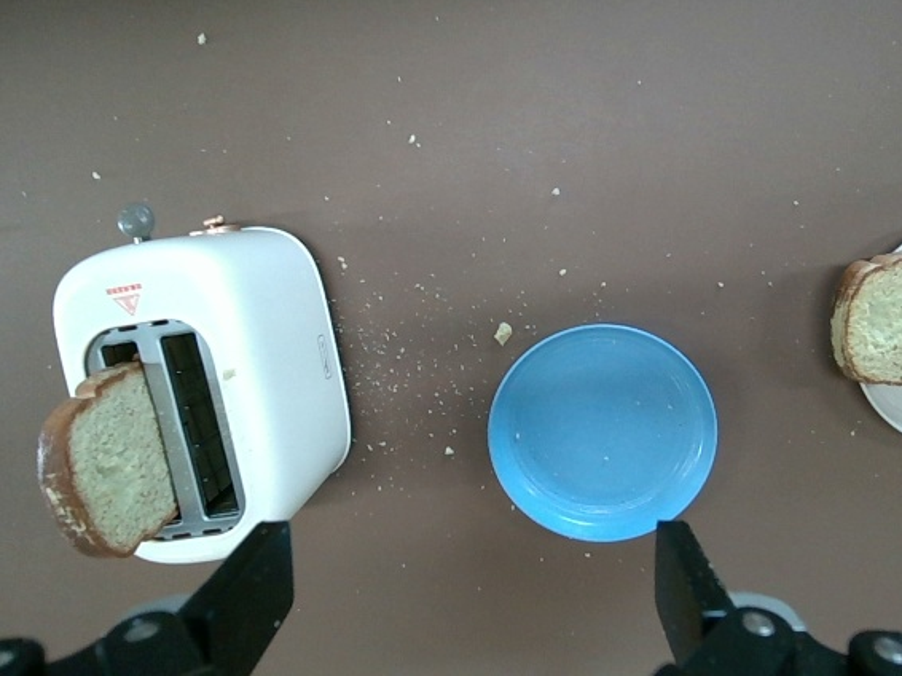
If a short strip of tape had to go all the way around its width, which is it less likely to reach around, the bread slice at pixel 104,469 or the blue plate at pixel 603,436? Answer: the blue plate
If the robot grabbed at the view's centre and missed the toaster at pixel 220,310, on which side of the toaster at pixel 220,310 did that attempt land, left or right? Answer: right
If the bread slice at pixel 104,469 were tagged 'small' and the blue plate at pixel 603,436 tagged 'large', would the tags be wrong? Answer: no
